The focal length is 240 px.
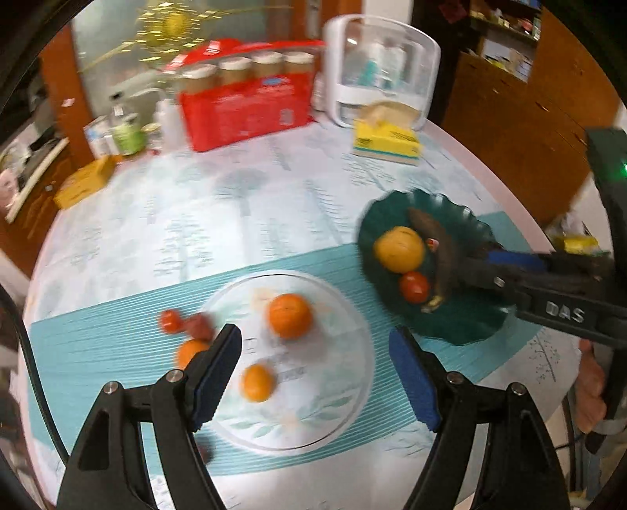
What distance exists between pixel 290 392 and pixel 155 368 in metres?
0.153

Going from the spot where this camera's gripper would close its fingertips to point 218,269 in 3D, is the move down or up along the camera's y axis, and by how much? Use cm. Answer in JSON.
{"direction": "up", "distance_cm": 3.0}

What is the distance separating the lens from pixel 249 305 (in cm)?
25.9

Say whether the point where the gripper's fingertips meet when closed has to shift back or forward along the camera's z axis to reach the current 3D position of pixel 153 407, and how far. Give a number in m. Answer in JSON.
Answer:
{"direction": "back", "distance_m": 0.076}

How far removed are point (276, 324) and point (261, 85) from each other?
0.427 meters

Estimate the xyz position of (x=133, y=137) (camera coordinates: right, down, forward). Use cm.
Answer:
(-43.5, -31.0, 40.2)

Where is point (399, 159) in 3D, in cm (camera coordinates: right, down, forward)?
(16.9, -20.7, 41.7)

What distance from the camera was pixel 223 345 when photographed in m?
0.093

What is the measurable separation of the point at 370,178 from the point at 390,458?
0.402 meters

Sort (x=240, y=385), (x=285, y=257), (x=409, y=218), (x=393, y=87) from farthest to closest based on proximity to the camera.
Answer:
(x=393, y=87) > (x=409, y=218) > (x=285, y=257) > (x=240, y=385)

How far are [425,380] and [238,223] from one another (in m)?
0.306

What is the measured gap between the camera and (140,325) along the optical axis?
9.24 inches

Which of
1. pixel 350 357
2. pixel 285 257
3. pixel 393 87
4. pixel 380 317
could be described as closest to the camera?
pixel 350 357

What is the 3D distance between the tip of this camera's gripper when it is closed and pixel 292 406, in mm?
123

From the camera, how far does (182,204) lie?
34.8cm

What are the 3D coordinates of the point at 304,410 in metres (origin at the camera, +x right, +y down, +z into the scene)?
(-0.007, 0.137, 0.199)

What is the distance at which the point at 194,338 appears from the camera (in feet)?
0.696

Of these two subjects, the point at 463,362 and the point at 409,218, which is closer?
the point at 463,362

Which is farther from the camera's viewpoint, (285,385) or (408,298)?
(408,298)

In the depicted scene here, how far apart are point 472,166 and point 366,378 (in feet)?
1.765

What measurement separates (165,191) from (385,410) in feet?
1.551

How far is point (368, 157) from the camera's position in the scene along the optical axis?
0.426 m

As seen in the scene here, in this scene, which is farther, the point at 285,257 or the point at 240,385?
the point at 285,257

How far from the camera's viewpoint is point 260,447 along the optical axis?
0.578ft

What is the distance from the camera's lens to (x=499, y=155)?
126.4 centimetres

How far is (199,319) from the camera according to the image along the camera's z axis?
0.718 feet

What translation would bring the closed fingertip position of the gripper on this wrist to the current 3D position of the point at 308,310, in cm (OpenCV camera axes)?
(-0.3, 0.8, 9.7)
